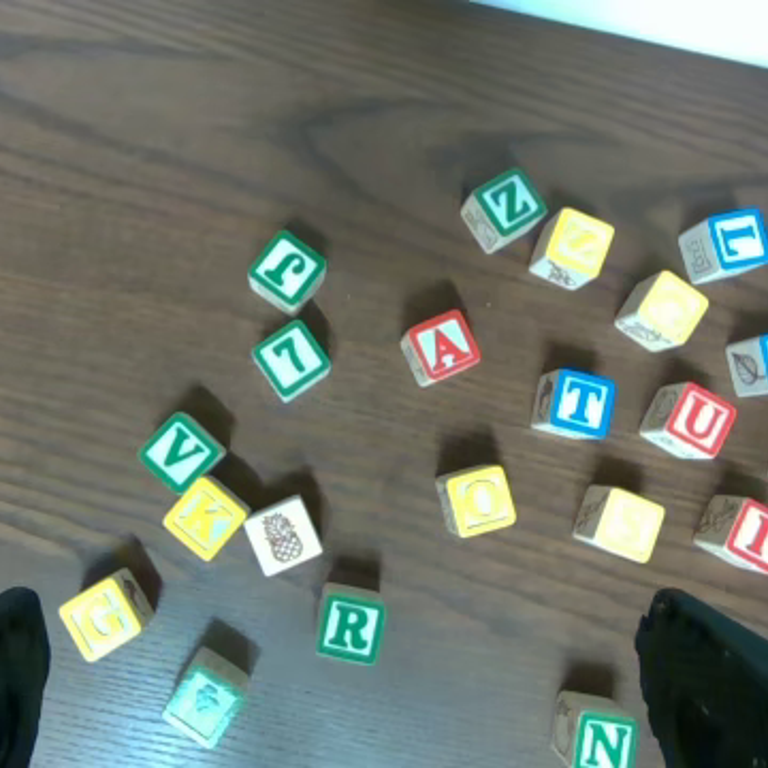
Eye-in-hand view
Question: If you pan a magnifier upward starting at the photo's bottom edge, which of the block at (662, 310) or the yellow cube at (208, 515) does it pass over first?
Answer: the yellow cube

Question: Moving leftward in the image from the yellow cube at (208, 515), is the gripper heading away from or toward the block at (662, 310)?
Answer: away from

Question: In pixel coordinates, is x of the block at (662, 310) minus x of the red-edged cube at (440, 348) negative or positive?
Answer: positive

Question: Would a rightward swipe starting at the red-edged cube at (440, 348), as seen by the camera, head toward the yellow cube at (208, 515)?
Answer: no

